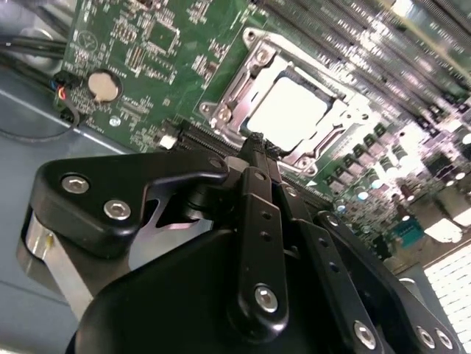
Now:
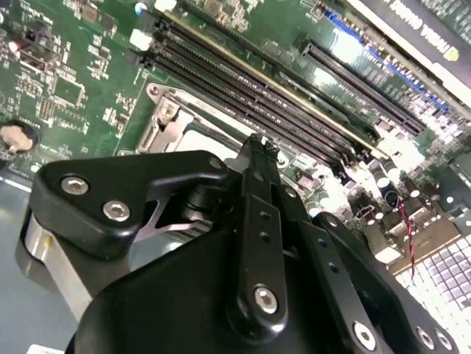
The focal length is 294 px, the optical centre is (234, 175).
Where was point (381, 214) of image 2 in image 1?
[462, 174]
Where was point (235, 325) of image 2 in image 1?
on the gripper
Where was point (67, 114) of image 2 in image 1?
[156, 62]
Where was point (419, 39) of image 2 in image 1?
out of view
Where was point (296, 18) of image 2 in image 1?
out of view
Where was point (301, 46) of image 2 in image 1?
out of view
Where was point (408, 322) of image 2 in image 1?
on the gripper
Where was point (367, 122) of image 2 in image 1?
[461, 72]
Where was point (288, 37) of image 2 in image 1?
out of view
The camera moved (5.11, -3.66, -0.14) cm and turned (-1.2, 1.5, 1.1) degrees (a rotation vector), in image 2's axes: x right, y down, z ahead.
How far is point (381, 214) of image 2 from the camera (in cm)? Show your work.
Same point in image 1: (462, 174)
Lens distortion: small
With the camera's turn undone = (462, 174) rotated by (1.2, -1.5, -1.1) degrees = (450, 164)
Parallax in x = 450 − 381 = 69 px
Pixels from centre = 450 − 234 = 216 px
Depth = (focal length × move right − pixels from centre × move ahead) / parallax = (294 × 5.11 − 216 × (-0.14)) / 69 = (1502.34 − (-30.24)) / 69 = 1532.58 / 69 = 22.2 cm
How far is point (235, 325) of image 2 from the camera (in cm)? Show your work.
Same point in image 1: it moves with the camera, so can't triangulate
Estimated depth ≈ 6.0 cm
